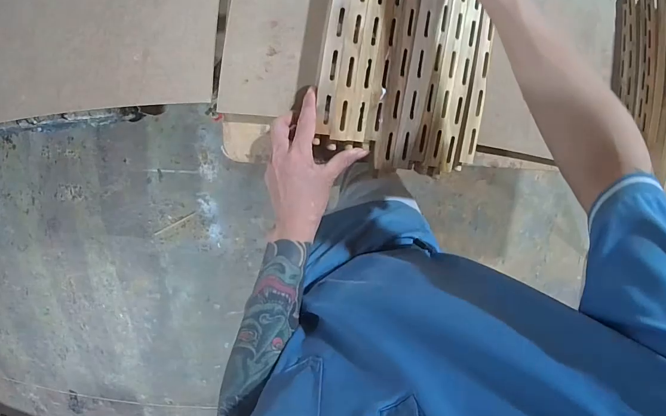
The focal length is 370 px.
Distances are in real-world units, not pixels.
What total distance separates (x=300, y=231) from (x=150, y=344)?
4.811 feet

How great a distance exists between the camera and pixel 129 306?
1410 mm

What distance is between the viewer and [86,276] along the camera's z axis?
1.349 m

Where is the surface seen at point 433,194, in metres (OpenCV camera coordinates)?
(0.410, -0.058, 1.462)

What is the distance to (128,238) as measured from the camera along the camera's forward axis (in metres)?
1.320

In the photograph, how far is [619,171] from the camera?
213 millimetres

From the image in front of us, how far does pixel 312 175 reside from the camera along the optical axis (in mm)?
400

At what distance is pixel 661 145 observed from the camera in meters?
0.437

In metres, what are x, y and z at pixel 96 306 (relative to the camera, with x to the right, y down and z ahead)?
(-1.094, 0.436, 1.378)

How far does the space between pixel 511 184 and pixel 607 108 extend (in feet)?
4.788

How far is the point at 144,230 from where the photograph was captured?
1323mm

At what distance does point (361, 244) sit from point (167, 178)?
1.020 meters

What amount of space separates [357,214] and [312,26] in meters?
0.314

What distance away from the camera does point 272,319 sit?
0.364m

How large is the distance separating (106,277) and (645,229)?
5.562 ft

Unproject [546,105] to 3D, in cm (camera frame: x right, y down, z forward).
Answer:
(18.2, -9.1, 26.9)

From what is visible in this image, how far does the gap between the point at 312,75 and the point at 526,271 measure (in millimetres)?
1730

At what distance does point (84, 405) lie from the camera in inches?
59.39
